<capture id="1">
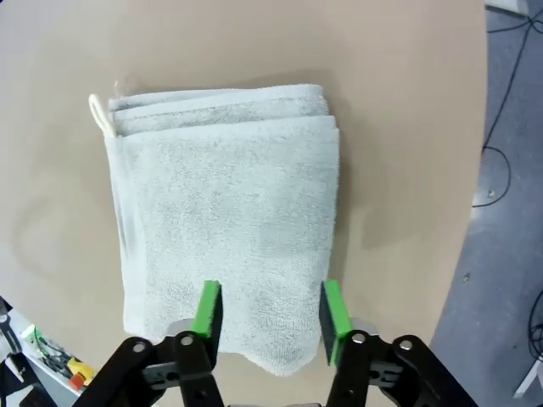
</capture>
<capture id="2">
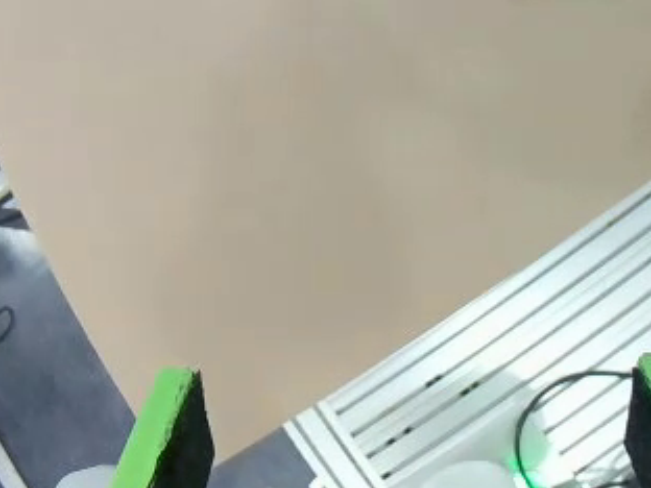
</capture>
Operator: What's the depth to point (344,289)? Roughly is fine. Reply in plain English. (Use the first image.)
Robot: That's 201 millimetres.
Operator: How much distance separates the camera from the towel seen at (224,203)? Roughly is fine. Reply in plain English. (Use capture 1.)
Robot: Depth: 183 millimetres.
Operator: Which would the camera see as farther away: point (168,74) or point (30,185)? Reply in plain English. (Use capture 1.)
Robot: point (30,185)
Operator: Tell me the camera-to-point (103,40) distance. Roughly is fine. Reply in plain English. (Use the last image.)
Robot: 763 millimetres.
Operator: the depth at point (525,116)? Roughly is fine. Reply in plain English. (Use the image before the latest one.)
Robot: Roughly 759 millimetres.
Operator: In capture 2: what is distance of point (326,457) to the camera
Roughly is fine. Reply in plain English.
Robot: Roughly 847 millimetres from the viewpoint.
